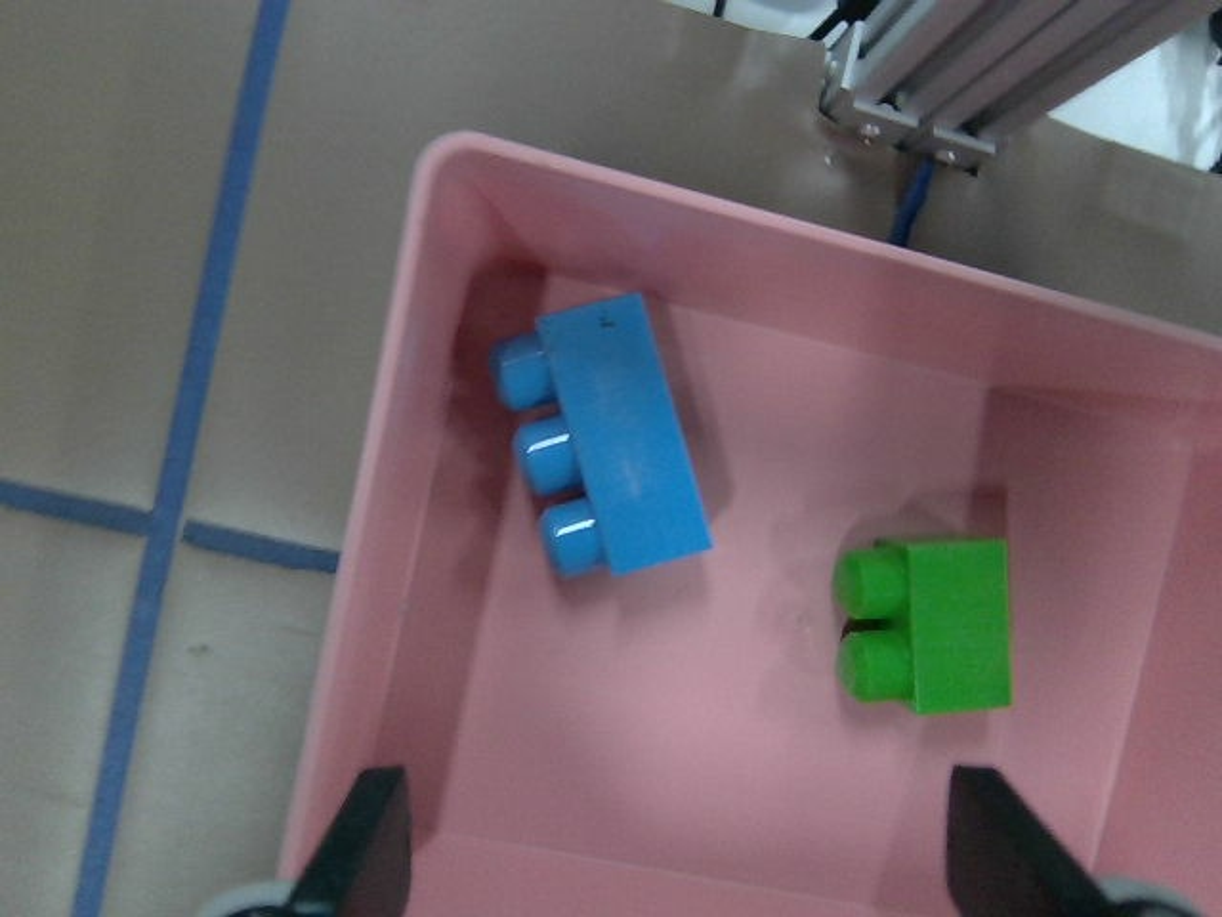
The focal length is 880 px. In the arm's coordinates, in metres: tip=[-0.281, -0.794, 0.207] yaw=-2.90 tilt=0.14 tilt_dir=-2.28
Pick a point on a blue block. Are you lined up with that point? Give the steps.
Blue block: at (613, 444)
Going straight down, the gripper lands at: (593, 590)
Error right in the image: about 0.005 m
Error up in the image: about 0.059 m
Image right, in the arm's axes = (cos(yaw), sin(yaw)) = (cos(-2.90), sin(-2.90)) = (-0.971, -0.239)
Image up, in the arm's axes = (-sin(yaw), cos(yaw)) = (0.239, -0.971)
Move = error right * image right + error up * image up = 0.005 * (-0.971, -0.239) + 0.059 * (0.239, -0.971) = (0.009, -0.058) m
Target = tip + move = (-0.281, -0.794) + (0.009, -0.058) = (-0.272, -0.852) m
Distance to move = sqrt(0.009^2 + (-0.058)^2) = 0.059 m
Lined up (within 0.02 m)? 0.059 >= 0.02, so no
